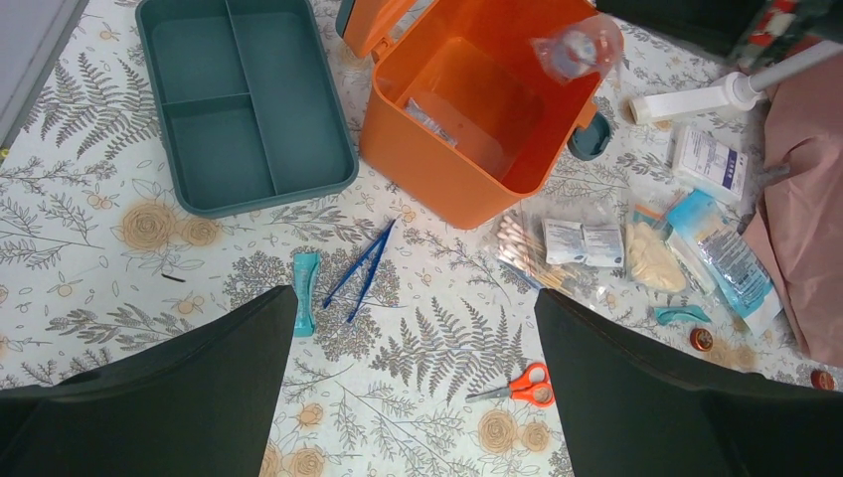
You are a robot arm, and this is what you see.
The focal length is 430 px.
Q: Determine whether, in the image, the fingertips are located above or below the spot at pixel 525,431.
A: above
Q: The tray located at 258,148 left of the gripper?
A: yes
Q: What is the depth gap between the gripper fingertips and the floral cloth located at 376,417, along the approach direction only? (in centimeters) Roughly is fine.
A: 4 cm
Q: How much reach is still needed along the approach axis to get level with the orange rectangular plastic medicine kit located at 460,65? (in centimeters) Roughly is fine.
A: 39 cm
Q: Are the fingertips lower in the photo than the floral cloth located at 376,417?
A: no
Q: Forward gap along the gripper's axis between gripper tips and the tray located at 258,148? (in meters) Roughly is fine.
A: 0.24 m
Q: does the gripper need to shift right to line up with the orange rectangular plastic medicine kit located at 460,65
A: yes
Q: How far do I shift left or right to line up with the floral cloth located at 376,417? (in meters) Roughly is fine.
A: left: 0.04 m
